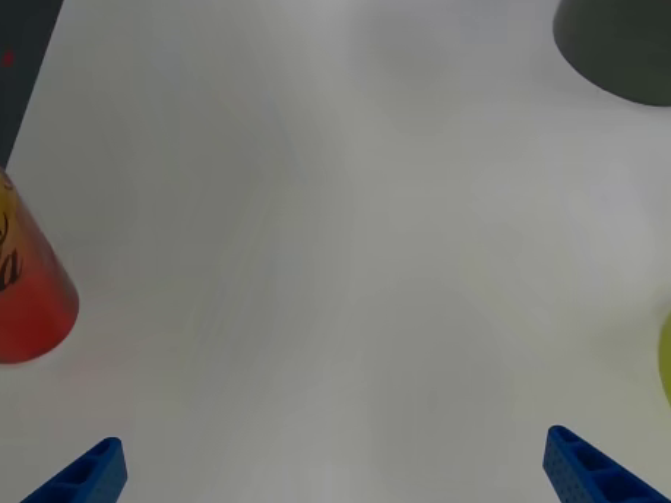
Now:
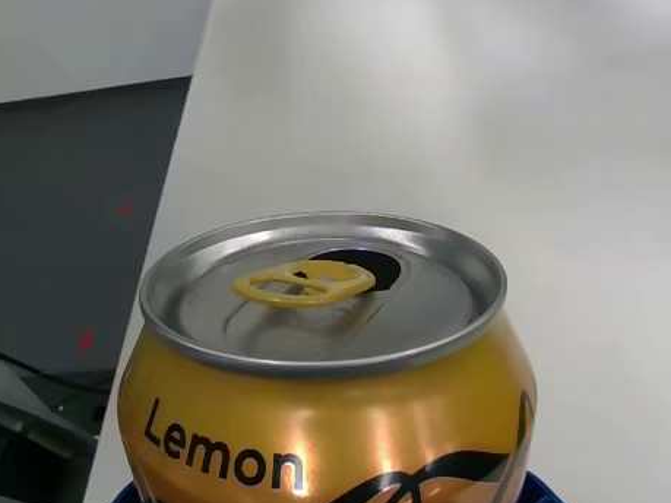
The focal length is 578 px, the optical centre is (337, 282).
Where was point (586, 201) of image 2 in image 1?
[442, 116]
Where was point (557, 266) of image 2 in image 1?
[405, 168]
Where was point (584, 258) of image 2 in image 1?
[428, 164]
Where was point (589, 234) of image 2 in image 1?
[437, 145]
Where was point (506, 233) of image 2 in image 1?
[369, 133]
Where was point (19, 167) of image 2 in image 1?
out of view
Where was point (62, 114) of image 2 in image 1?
out of view
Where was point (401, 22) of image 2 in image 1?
out of view
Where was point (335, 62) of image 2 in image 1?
out of view
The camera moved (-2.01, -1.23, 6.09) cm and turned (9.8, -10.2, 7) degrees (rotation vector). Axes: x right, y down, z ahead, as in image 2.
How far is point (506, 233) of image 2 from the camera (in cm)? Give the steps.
In image 1: (369, 133)
Lens distortion: small
With the camera's turn undone = (369, 133) rotated by (-9.8, 10.2, -7) degrees = (459, 224)
Disparity in x = 459 − 506 = -47 px
Pixels from centre = 459 − 337 = 122 px
Depth = (focal length × move right − pixels from centre × move ahead) / disparity = (578 × (-2.01) − 122 × 6.09) / (-47) = (-1161.78 − 742.98) / (-47) = -1904.76 / (-47) = 40.5 cm
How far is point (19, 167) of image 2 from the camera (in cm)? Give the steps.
In image 1: out of view, so can't triangulate
Estimated depth ≈ 205.3 cm
